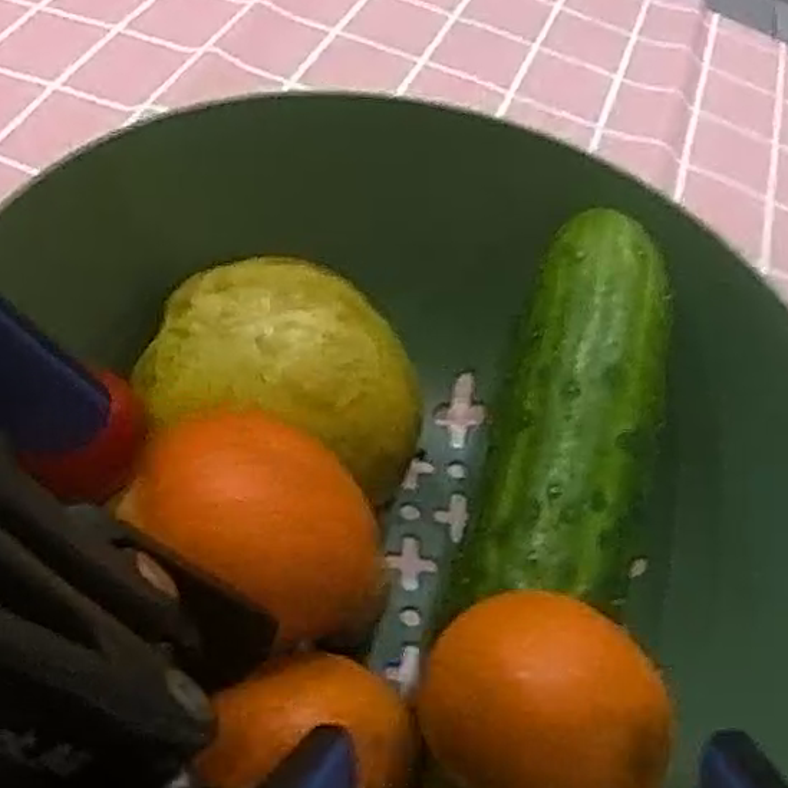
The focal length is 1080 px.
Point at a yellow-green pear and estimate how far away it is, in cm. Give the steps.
Pixel: (280, 358)
Edges: (160, 321), (422, 413)
Apparent size = √((422 − 160)² + (413 − 321)²) = 278 px
Real size ≈ 6.3 cm
Depth = focal length × real size ÷ apparent size = 1080 × 6.3 ÷ 278 = 24.5 cm
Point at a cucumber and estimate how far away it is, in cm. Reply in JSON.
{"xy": [580, 408], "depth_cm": 23.0}
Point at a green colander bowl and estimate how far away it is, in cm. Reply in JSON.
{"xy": [774, 424], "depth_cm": 25.0}
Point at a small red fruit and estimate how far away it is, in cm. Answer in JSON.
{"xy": [102, 458], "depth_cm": 21.2}
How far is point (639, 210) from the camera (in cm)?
26.3
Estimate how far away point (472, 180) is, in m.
0.27
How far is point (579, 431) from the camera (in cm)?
22.8
